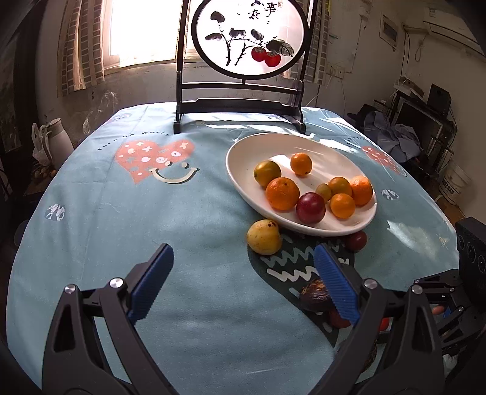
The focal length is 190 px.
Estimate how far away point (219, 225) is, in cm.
22.1
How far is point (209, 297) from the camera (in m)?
0.156
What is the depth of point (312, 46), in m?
0.750
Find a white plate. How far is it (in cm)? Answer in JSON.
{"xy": [243, 170], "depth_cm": 29.7}
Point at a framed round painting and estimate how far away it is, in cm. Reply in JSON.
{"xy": [249, 39], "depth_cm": 35.8}
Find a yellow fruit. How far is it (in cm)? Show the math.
Location: (263, 237)
Edge pixels: (258, 220), (269, 255)
Span in the image = √((269 − 258)² + (255 − 220)²) = 37 px
True span ≈ 3.9 cm
Depth = focal length × true span / span in the image = 190 × 3.9 / 37 = 20.0 cm
